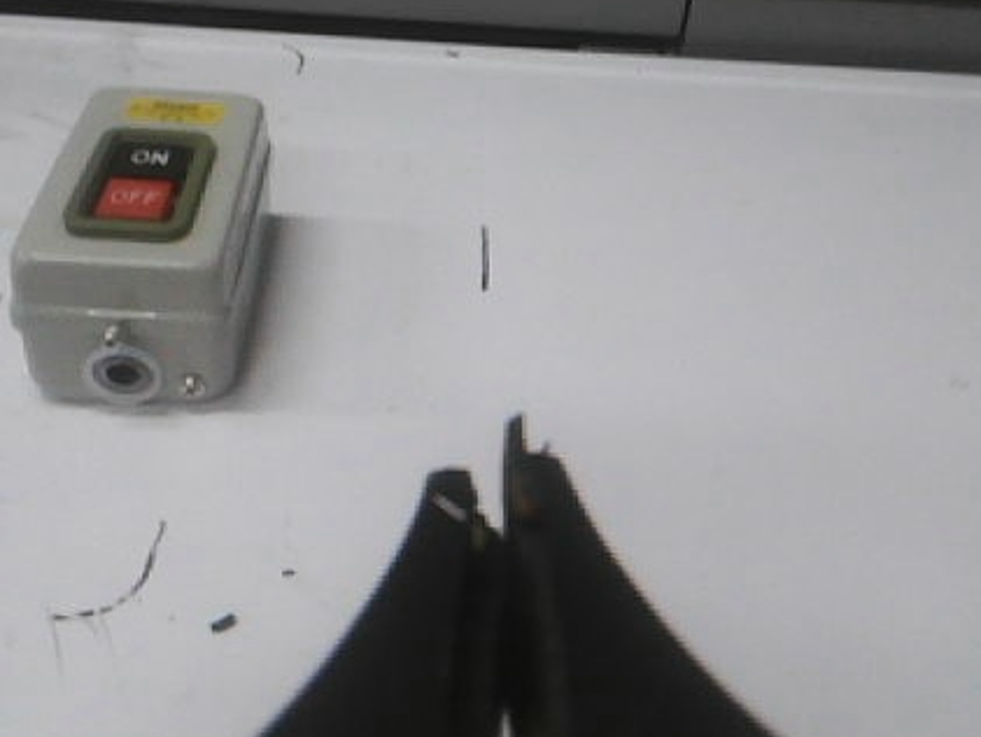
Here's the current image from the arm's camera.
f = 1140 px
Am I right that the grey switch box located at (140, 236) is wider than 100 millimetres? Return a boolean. False
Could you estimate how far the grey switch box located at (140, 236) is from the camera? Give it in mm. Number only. 305
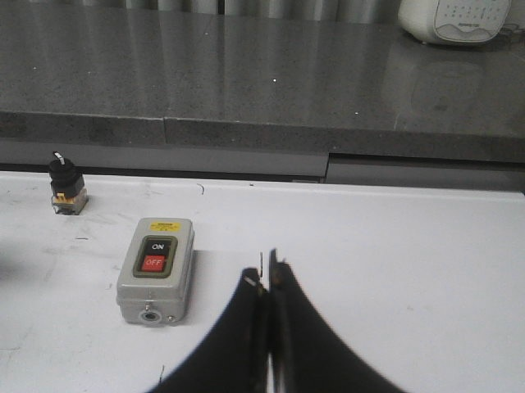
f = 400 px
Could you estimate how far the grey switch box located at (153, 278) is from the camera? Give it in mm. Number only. 353
